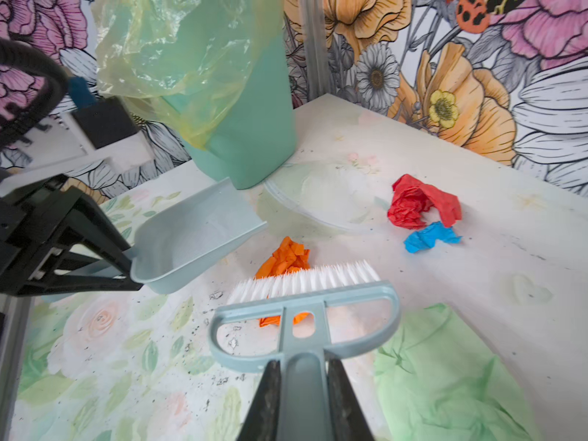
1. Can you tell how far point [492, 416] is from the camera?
About 6.8 in
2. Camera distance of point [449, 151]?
About 16.6 in
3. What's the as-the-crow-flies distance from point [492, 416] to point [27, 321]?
About 22.6 in
